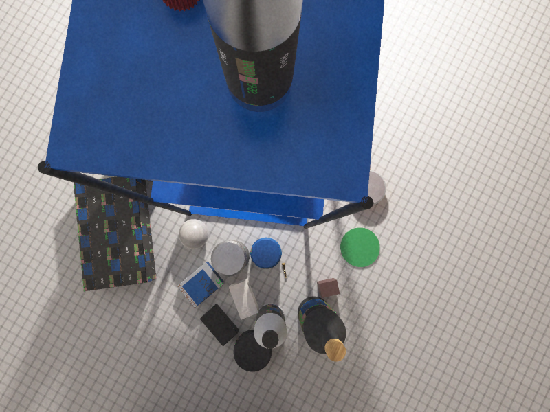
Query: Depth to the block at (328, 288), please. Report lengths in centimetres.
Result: Roughly 83.2 centimeters
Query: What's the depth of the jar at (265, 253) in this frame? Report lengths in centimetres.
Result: Roughly 78.0 centimeters
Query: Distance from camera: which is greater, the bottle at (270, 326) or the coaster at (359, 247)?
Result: The coaster
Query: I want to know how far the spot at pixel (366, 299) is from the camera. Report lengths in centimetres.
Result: Roughly 87.5 centimeters
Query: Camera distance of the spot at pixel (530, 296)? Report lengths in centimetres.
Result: Roughly 87.9 centimeters
